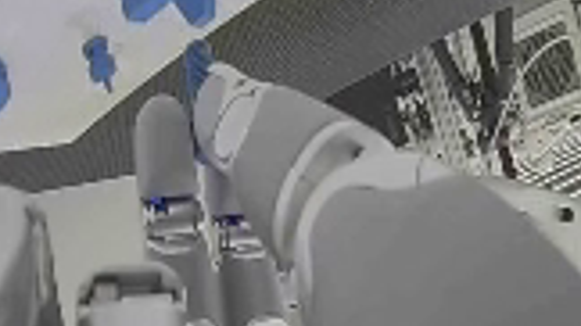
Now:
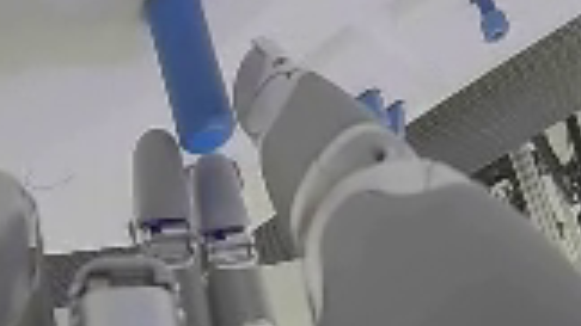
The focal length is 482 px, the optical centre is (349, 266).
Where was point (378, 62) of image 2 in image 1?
out of view
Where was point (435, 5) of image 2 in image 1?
out of view
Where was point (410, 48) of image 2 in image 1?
out of view
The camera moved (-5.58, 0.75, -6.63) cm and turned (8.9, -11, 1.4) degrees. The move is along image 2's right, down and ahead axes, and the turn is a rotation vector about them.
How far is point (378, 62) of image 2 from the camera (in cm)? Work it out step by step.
Same point in image 1: out of view, so can't triangulate
Depth ≈ 24.4 cm
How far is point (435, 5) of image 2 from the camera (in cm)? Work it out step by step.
Same point in image 1: out of view, so can't triangulate
Depth ≈ 21.2 cm
